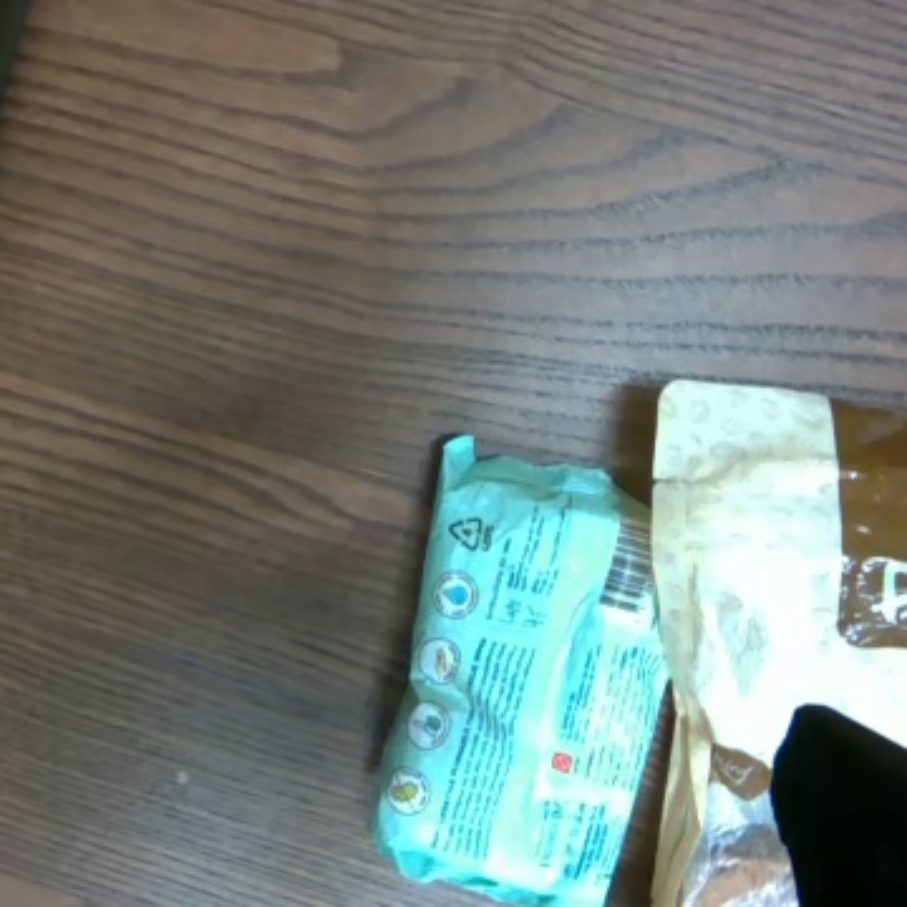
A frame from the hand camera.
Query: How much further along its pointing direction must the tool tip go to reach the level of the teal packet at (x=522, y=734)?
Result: 98 millimetres.
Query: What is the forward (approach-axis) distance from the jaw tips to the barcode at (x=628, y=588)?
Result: 117 millimetres.
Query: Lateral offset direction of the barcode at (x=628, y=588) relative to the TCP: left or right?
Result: Right.
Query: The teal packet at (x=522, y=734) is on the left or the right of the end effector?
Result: Right.
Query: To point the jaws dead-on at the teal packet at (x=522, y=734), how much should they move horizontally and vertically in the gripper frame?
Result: Right by 44 millimetres, down by 96 millimetres.
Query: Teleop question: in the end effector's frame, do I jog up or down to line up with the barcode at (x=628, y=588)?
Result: Down.
